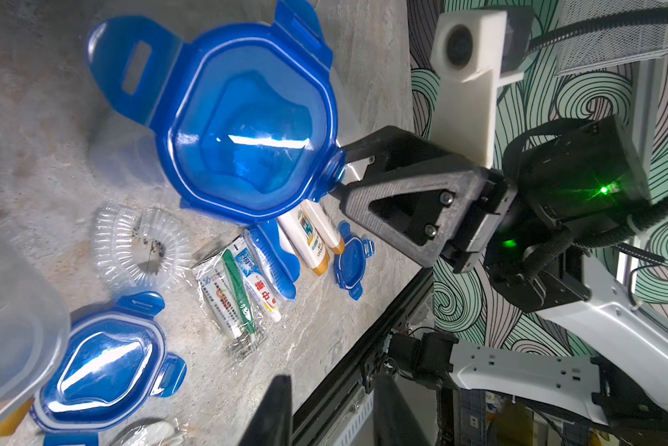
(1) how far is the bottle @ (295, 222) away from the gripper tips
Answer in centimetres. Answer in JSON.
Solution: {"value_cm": 27.5}
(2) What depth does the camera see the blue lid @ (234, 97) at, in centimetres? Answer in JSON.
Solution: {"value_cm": 12.8}
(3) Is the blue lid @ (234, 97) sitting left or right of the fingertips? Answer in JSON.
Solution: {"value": "left"}
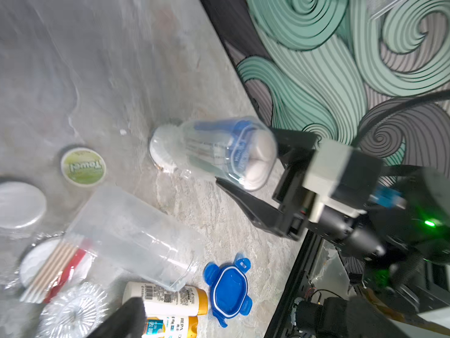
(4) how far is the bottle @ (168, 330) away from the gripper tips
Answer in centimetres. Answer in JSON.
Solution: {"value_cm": 25.4}
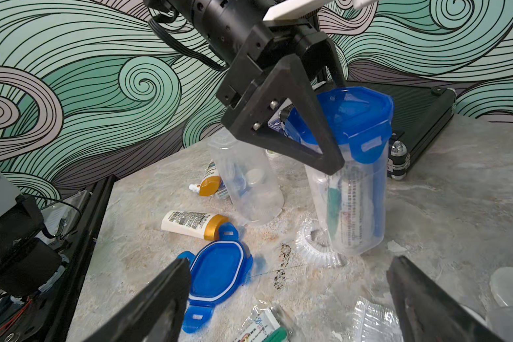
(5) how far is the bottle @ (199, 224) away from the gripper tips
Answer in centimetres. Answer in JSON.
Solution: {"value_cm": 29.9}
